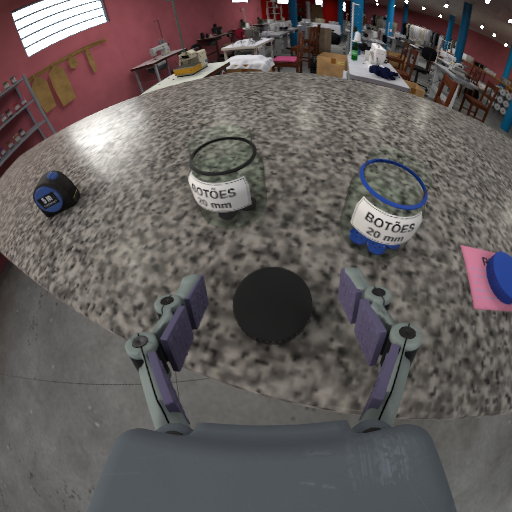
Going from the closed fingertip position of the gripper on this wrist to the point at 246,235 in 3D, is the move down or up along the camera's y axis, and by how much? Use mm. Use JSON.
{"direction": "up", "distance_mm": 43}

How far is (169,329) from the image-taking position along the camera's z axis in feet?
0.32

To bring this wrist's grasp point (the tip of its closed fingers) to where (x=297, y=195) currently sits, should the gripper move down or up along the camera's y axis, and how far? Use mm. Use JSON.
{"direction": "up", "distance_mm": 90}

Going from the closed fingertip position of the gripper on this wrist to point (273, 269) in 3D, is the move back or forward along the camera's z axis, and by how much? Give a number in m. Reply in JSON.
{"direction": "forward", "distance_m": 0.053}

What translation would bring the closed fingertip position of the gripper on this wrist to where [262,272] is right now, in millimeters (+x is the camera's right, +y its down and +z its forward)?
(-5, -10, 53)

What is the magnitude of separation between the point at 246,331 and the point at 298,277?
2.30 inches

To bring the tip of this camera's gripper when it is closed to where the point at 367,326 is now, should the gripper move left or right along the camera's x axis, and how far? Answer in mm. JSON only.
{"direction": "right", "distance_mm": 41}

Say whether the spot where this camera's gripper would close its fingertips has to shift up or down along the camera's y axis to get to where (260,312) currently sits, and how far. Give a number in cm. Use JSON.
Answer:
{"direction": "down", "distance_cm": 1.9}

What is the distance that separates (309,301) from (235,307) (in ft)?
0.18

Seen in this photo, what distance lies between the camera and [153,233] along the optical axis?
243 mm

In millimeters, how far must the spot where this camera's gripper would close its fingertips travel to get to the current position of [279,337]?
43

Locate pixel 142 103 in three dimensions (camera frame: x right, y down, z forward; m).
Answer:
(-0.310, -0.417, 0.504)

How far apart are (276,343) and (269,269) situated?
2.33 inches

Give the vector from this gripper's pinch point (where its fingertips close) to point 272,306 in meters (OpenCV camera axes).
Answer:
(0.002, 0.015, 0.037)

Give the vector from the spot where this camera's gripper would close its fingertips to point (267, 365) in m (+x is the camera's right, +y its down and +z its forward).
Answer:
(-0.001, 0.059, 0.028)

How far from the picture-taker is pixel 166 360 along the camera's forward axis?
10.3 cm

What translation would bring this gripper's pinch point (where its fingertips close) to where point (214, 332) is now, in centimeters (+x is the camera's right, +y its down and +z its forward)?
(-4.3, 3.8, 4.5)

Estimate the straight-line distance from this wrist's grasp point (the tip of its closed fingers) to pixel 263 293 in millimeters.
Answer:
44

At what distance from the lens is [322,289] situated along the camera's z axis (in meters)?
0.19

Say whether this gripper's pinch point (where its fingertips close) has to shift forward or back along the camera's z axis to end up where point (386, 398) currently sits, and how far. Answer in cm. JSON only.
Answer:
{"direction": "back", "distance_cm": 7.9}
